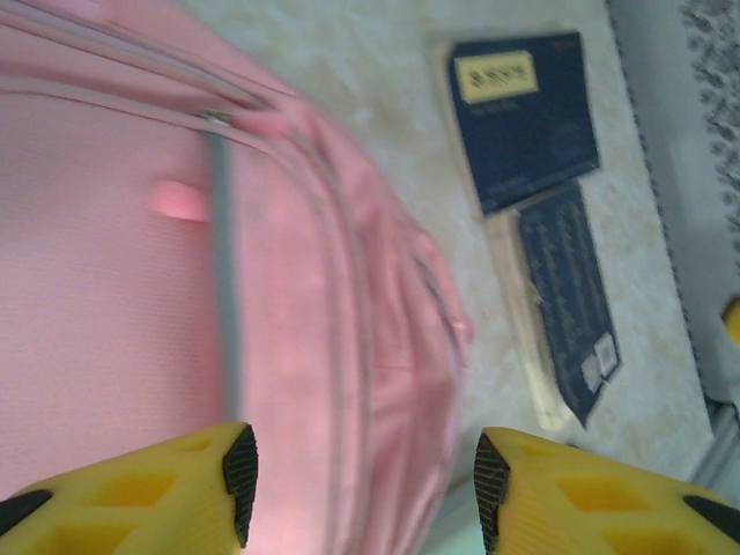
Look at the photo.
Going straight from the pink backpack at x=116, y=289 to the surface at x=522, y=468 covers 13.7 cm.
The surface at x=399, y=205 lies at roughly 24.7 cm from the camera.
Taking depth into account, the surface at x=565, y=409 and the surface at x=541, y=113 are 25.2 cm apart.
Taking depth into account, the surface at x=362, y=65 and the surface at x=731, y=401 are 66.3 cm apart.
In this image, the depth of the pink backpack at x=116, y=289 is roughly 15.2 cm.
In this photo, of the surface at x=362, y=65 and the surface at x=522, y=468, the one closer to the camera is the surface at x=522, y=468.
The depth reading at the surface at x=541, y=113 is 38.9 cm.
